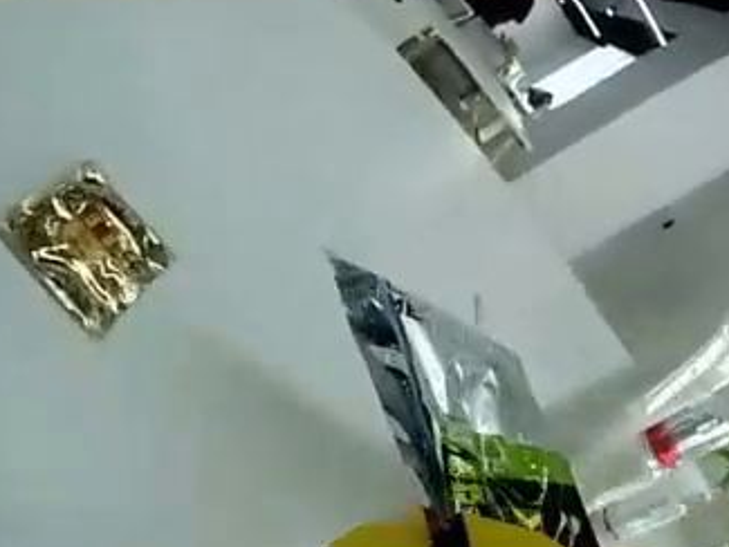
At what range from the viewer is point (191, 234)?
0.216 meters

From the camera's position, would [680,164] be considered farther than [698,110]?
Yes

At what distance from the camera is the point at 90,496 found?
11.8 cm

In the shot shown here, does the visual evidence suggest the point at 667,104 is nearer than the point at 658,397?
No

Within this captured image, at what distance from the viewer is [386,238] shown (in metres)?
0.370

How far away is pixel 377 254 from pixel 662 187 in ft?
8.920

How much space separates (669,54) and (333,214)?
3.012 meters

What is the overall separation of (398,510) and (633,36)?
5.858 m

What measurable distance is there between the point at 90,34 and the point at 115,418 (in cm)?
21.4

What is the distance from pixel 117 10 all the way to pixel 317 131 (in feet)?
0.630

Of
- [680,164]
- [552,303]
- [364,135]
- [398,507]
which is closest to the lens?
[398,507]

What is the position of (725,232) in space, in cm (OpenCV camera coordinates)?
(244.9, -32.7, 256.5)

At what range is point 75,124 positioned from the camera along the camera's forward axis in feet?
0.609

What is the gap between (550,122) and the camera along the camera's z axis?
2.714 m

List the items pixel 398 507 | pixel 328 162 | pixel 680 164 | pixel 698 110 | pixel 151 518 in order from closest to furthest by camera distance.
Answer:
pixel 151 518
pixel 398 507
pixel 328 162
pixel 698 110
pixel 680 164

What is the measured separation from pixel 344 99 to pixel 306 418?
35.3cm

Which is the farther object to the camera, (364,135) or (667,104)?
(667,104)

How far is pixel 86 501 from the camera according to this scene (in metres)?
0.116

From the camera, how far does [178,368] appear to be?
17.2 cm

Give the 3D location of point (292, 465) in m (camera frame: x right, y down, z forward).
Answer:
(-0.032, 0.079, 0.187)

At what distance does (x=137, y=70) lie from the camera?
238 millimetres

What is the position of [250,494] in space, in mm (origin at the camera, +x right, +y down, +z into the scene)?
(-46, 82, 163)

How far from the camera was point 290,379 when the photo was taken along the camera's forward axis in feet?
0.704
